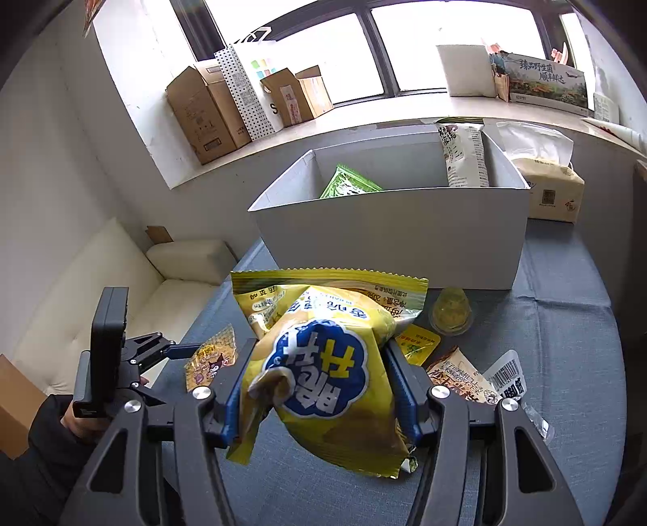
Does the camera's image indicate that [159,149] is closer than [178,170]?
Yes

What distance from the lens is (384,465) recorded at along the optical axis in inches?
3.29

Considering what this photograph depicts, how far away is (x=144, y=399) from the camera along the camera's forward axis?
17.3cm

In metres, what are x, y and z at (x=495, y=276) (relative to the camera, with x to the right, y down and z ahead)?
(0.181, -0.004, 0.208)

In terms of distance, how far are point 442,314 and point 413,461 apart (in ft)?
0.45

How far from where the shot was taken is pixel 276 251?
29.8 cm

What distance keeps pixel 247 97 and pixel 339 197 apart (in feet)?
2.49

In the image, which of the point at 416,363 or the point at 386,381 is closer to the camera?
the point at 386,381

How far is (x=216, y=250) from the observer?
33.01 inches

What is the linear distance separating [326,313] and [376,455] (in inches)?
2.50

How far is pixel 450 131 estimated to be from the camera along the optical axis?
0.26m

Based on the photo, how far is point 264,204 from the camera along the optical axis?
0.29 metres

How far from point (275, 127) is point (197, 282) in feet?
2.29

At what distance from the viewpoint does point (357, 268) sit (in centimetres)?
27.3

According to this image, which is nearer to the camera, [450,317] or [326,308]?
[326,308]

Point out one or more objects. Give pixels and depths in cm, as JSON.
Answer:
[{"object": "yellow chip bag", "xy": [324, 376], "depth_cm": 8.1}, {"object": "green packet", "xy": [348, 184], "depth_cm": 31.7}, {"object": "white box", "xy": [388, 239], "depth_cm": 22.8}, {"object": "white packet", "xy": [463, 154], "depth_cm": 24.8}]

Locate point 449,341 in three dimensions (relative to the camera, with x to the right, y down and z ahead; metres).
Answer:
(0.122, 0.057, 0.205)

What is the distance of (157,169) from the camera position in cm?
71.1
